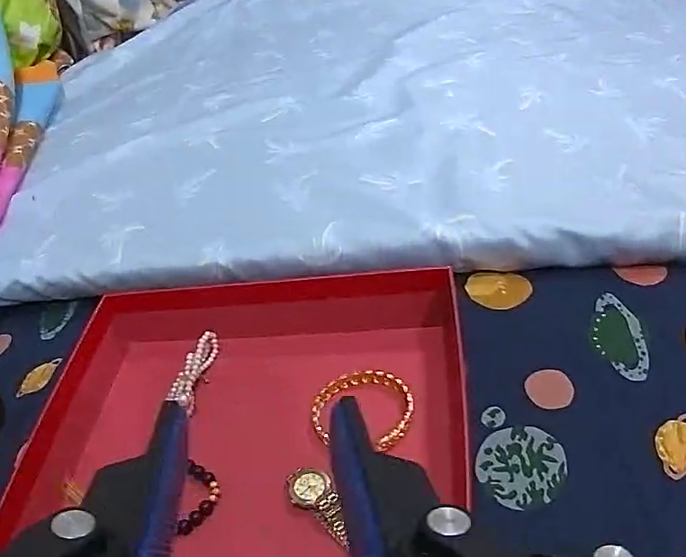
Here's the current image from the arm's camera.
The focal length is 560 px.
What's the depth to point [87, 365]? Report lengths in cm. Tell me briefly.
The z-distance from the camera to point [87, 365] is 33.9 centimeters.
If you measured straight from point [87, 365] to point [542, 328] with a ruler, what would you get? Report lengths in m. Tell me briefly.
Point [87, 365] and point [542, 328] are 0.299 meters apart.
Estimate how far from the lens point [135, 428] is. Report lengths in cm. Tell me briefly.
The depth of point [135, 428] is 33.4 centimeters.
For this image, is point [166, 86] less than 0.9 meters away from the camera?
yes
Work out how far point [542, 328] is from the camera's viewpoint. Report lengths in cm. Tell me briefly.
From where the picture was taken, point [542, 328] is about 34.5 centimeters away.
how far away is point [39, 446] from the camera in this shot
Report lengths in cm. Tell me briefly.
Seen from the camera, point [39, 446] lies at a depth of 28.0 centimeters.
